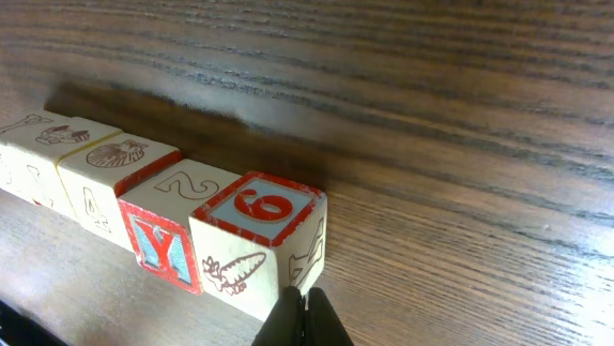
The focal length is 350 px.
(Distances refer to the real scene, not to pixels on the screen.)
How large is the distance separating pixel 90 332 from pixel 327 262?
0.29 meters

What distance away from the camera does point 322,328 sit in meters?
0.07

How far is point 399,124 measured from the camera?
0.09 metres

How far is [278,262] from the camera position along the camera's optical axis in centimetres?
8.6

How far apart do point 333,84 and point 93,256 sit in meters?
0.21

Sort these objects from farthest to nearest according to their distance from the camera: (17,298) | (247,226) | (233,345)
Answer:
(17,298), (233,345), (247,226)

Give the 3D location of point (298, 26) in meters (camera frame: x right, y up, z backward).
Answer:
(-0.002, 0.037, -0.087)

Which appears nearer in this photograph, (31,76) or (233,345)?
(31,76)

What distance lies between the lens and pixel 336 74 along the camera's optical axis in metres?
0.09

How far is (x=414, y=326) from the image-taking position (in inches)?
4.51

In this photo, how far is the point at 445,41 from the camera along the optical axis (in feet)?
0.24

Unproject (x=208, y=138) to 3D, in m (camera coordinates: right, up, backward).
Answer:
(-0.035, 0.012, -0.121)

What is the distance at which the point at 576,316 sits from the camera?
8.7 cm

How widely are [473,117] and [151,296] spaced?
0.20 m

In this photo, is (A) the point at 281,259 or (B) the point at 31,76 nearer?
(A) the point at 281,259

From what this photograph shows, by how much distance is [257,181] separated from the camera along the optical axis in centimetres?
11.0

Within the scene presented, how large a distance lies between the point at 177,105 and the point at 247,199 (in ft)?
0.15

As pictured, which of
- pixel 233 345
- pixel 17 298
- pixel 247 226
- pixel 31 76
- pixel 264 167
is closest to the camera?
pixel 247 226

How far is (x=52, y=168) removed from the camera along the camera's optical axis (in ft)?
0.39

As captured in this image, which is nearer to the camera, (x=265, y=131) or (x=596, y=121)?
(x=596, y=121)

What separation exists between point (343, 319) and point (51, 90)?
16.1 centimetres

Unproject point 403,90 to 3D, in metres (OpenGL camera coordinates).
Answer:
(0.023, 0.019, -0.082)

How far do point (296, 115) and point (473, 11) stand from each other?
0.05 metres
